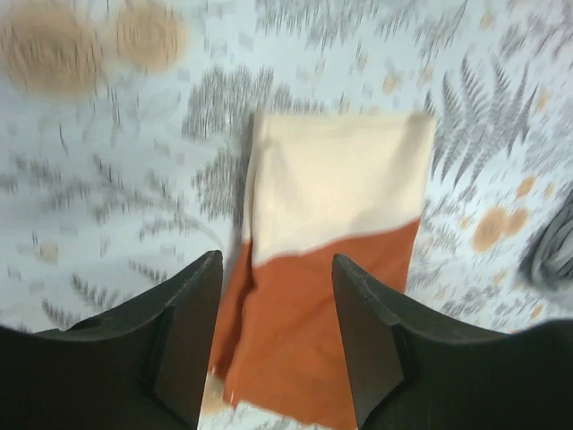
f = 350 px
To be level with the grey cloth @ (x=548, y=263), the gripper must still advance 0.121 meters.
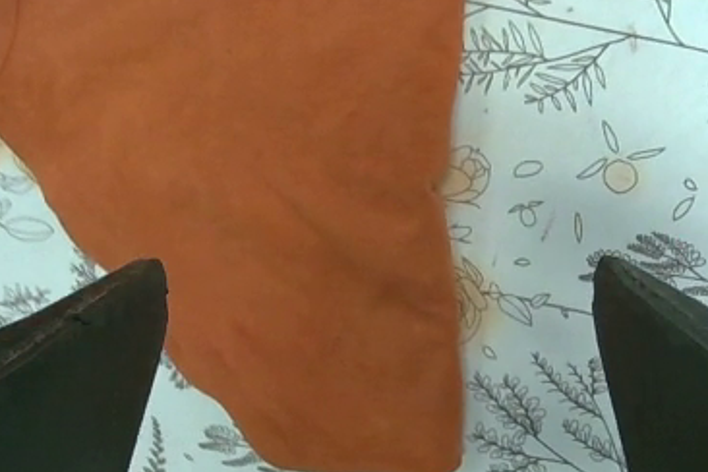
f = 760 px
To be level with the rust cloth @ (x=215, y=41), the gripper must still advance 0.102 meters.
